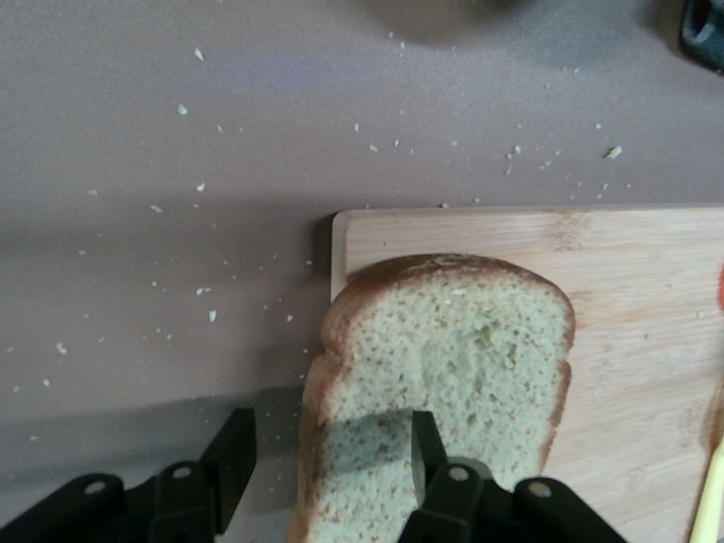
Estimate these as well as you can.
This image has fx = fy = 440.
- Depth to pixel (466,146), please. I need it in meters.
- Around 0.171 meters.
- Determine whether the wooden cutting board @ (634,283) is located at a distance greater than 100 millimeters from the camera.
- Yes
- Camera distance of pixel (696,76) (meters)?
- Depth: 0.200 meters.
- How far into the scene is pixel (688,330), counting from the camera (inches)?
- I'd estimate 8.9 inches.
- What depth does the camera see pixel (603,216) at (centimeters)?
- Close to 18.5 centimeters.
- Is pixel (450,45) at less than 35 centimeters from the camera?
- Yes
